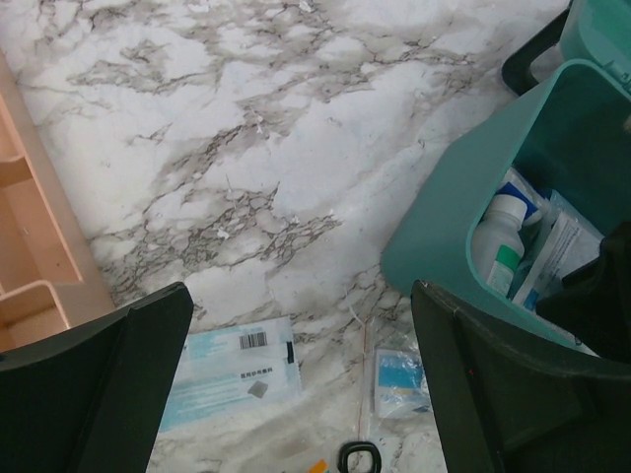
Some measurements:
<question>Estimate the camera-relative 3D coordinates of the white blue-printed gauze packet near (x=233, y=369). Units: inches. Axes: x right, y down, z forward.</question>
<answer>(-2.4, 3.5, 10.7)</answer>
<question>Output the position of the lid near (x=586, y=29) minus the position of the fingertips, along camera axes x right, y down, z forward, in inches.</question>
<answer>(6.9, -6.0, 3.7)</answer>
